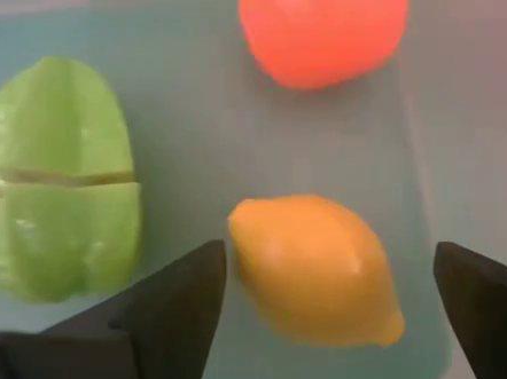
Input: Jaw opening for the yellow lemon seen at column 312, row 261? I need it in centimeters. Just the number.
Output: 4.3
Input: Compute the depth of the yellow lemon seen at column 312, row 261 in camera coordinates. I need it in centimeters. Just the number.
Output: 10.3
